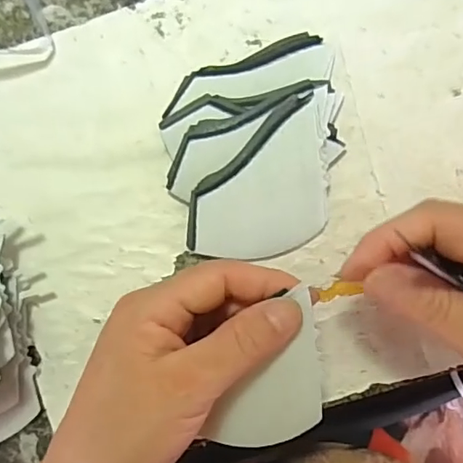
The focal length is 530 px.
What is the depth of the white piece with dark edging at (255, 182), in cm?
28.8
